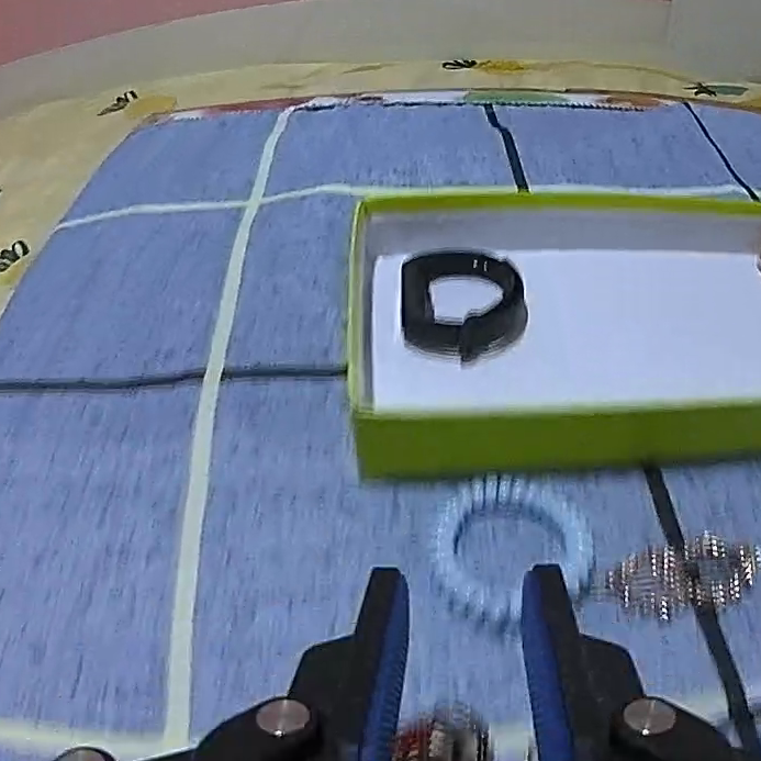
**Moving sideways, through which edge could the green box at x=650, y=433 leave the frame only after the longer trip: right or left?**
left

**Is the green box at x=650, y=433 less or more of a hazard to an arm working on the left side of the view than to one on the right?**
less

